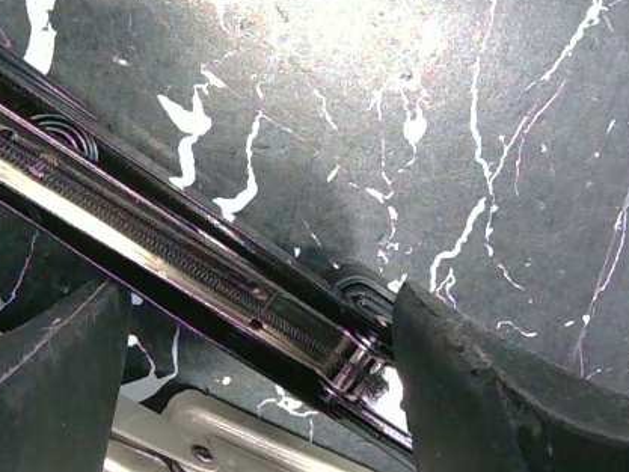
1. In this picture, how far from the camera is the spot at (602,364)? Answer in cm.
About 20.3 cm from the camera.
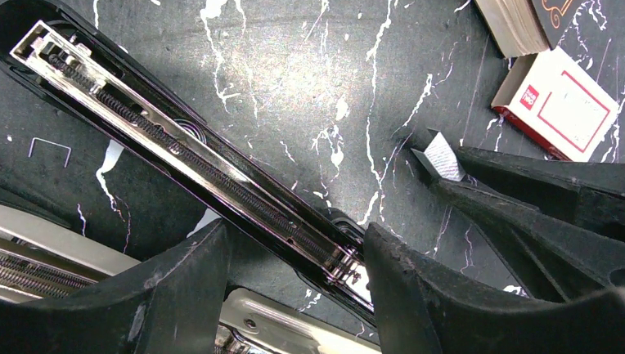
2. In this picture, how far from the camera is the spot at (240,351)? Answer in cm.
About 13.4 cm from the camera.
